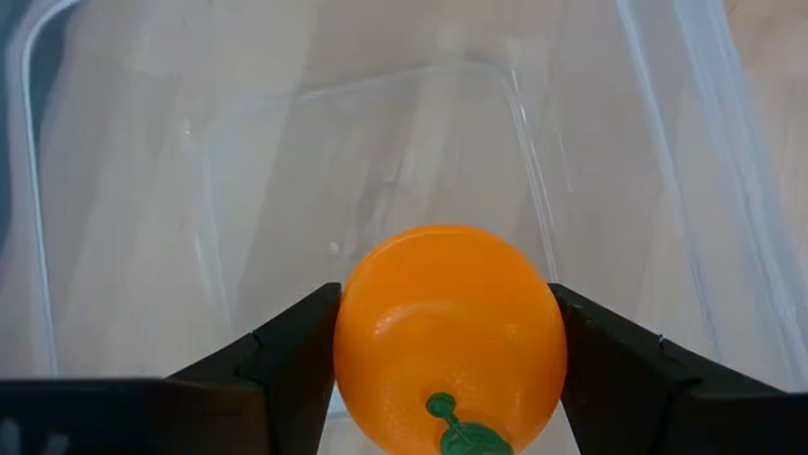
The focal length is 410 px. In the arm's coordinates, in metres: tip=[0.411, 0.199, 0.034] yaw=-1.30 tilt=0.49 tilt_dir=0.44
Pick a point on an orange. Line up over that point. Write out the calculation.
Orange: pixel (448, 334)
Spot straight below the gripper: (445, 303)
Offset right in the image ~ 0.001 m
Offset up in the image ~ -0.004 m
Image right, in the arm's axes = (cos(yaw), sin(yaw)) = (cos(-1.30), sin(-1.30)) = (0.267, -0.964)
Image up, in the arm's axes = (-sin(yaw), cos(yaw)) = (0.964, 0.267)
Move = offset right * image right + offset up * image up = 0.001 * (0.267, -0.964) + (-0.004) * (0.964, 0.267) = (-0.004, -0.002) m
Target = tip + move = (0.411, 0.199) + (-0.004, -0.002) = (0.407, 0.197) m
Length of the move = sqrt((-0.004)**2 + (-0.002)**2) = 0.004 m
Lined up already (within 0.02 m)? 0.004 < 0.02, so yes
